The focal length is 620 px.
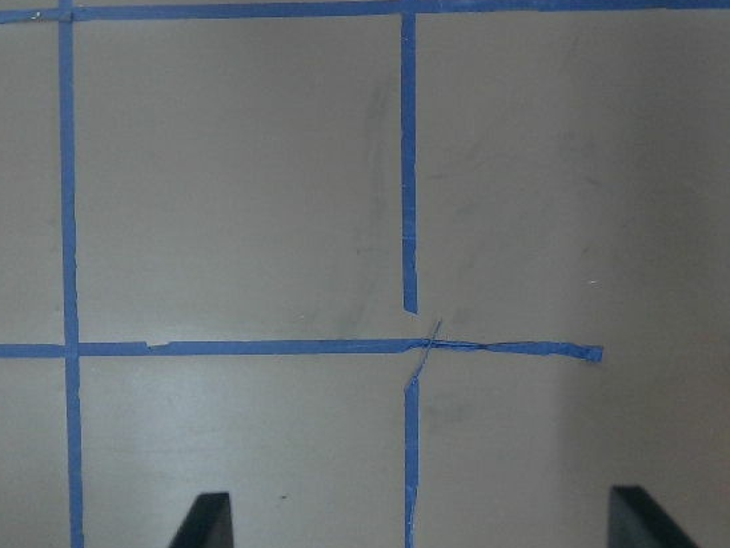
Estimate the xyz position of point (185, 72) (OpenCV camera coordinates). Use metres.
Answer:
(-0.125, -0.141, 0.436)

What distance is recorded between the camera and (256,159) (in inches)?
17.19

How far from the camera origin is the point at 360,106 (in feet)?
1.424

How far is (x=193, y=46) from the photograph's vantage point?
0.435 meters

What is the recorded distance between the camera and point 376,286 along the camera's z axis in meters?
0.438

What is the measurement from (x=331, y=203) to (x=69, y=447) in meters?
0.257

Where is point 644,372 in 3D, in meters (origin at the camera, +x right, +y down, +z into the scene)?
(0.198, 0.070, 0.436)

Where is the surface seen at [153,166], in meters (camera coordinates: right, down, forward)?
(-0.149, -0.076, 0.438)

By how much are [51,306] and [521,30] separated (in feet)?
1.261

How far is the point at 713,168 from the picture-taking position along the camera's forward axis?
1.413 ft

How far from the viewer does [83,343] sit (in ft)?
1.453

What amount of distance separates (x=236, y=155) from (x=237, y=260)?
0.243 ft

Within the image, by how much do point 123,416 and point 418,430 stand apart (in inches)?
8.36

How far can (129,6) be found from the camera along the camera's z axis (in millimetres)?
435

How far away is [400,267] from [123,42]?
0.250 meters

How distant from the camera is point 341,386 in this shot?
44.1 cm

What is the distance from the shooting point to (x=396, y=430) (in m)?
0.441

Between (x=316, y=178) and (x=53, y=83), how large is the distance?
0.645ft
